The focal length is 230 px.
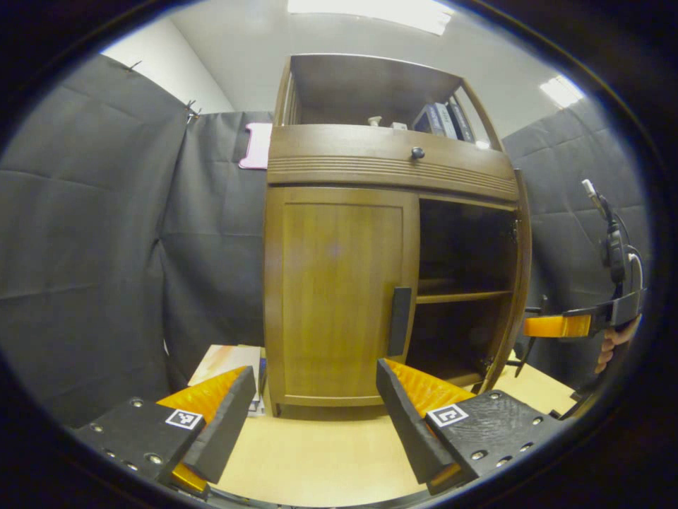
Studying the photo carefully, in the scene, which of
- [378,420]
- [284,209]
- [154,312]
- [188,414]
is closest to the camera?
[188,414]

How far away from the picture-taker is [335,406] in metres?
0.525

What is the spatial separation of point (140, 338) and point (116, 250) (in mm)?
414

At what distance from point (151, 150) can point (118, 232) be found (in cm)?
47.2

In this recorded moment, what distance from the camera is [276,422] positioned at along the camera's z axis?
426mm

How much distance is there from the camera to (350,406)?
0.529m

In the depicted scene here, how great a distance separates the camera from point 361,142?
41.0cm

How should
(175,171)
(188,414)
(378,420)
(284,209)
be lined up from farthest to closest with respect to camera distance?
(175,171) → (378,420) → (284,209) → (188,414)

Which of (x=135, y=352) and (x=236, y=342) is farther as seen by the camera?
(x=236, y=342)

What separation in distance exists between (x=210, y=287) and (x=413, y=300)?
86.0 centimetres

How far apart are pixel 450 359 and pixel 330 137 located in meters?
0.763

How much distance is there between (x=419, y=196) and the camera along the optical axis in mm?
425

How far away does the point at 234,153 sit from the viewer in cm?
95.7

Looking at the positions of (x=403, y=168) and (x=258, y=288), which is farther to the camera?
(x=258, y=288)

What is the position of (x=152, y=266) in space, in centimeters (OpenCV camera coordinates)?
(-79.0, 5.3, 72.4)

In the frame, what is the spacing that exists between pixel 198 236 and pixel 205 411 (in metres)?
1.007

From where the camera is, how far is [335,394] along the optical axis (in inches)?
16.99

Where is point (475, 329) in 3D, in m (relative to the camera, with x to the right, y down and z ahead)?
(0.443, 0.260, 0.587)

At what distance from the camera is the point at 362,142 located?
0.410m

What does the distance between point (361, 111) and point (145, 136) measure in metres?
0.978

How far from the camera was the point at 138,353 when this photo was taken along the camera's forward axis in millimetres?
542

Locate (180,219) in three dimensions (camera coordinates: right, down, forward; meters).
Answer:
(-0.730, -0.193, 0.851)
